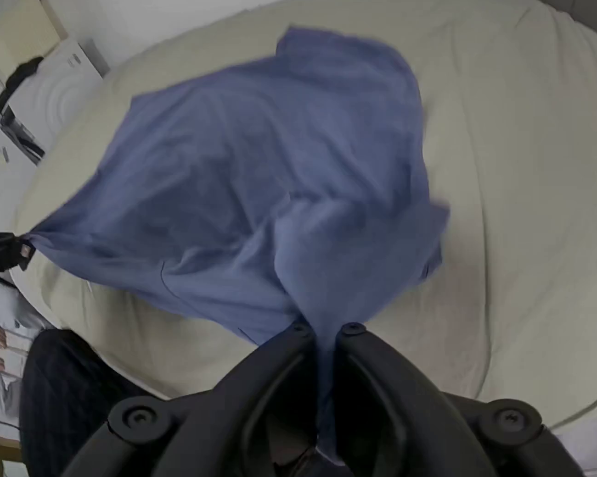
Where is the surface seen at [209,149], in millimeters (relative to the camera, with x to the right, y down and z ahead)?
(-128, -121, 341)

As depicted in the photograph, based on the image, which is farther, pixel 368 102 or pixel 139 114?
pixel 139 114

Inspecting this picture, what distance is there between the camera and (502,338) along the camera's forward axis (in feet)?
0.549

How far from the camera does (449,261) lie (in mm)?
206

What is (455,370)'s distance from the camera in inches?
6.75

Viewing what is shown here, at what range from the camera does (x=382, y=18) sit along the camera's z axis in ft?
1.376

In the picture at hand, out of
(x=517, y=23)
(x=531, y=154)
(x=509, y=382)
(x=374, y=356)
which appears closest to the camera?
(x=374, y=356)

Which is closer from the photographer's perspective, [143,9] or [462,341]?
[462,341]

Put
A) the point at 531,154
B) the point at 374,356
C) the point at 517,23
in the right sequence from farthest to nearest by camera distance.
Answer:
the point at 517,23
the point at 531,154
the point at 374,356

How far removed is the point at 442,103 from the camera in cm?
27.0

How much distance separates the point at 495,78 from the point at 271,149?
35.1 centimetres

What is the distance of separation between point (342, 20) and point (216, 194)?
51.6 centimetres

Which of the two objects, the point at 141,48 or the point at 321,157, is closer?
the point at 321,157

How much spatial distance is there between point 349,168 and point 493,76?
0.286 meters

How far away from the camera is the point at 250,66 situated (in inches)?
15.94

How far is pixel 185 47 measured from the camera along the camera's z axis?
69.3cm

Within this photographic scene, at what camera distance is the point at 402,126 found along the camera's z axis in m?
0.265

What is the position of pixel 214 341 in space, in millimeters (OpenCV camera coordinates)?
(-89, 110, 256)

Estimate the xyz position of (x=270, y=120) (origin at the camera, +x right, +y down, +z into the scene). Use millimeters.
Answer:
(-40, -157, 326)

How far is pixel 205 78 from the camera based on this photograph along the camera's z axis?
447mm

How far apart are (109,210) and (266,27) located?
60.4 cm

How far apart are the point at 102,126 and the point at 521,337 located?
37.90 inches

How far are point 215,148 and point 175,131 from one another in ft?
0.405
